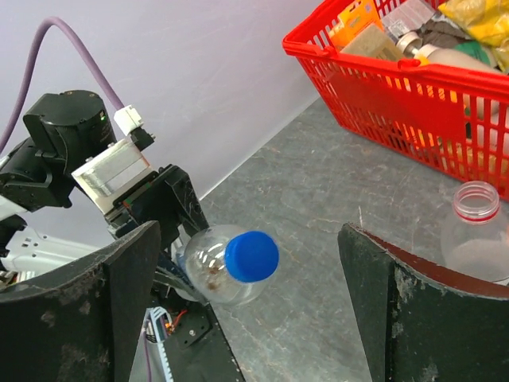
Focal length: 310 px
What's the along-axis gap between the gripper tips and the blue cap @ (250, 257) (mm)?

5

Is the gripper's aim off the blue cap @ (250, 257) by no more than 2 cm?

No.

